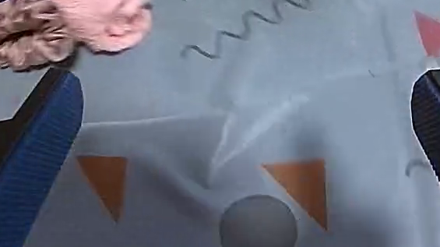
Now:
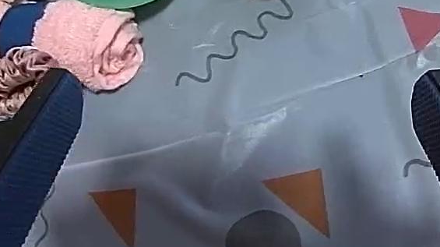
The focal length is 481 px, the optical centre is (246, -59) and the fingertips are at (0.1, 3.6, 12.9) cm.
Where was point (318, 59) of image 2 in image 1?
[331, 52]
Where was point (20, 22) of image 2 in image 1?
out of view
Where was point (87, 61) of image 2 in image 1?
[93, 19]
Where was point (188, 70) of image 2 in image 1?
[196, 44]
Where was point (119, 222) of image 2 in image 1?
[106, 190]
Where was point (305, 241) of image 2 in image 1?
[302, 231]
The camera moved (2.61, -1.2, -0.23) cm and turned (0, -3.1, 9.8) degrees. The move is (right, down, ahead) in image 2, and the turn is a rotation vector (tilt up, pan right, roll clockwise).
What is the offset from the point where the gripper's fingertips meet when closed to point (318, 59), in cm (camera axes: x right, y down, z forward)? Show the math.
In image 1: (331, 52)
Lens distortion: small
With the camera's turn undone = (331, 52) rotated by (0, 3.1, -9.8) degrees = (376, 35)
Disparity in x = 376 - 318 = 58 px
Pixels from centre = 376 - 246 = 130 px
Depth = (focal length * move right - pixels from centre * move ahead) / disparity = (481 * 2.61 - 130 * (-0.23)) / 58 = (1255.41 - (-29.9)) / 58 = 1285.31 / 58 = 22.2 cm
Right of the camera ≈ 3.5 cm
Down from the camera ≈ 5.6 cm
From the fingertips = (right, down, depth) - fingertips = (3.5, 5.6, 22.2) - (0.1, 3.6, 12.9) = (3.4, 2.0, 9.3) cm
Between the fingers? no
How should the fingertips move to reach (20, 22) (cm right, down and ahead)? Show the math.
In image 1: out of view, so can't triangulate
Depth by eye ≈ 24.0 cm
Right of the camera ≈ -12.4 cm
Down from the camera ≈ 4.5 cm
From the fingertips = (right, down, depth) - fingertips = (-12.4, 4.5, 24.0) - (0.1, 3.6, 12.9) = (-12.5, 0.9, 11.1) cm
Between the fingers? no
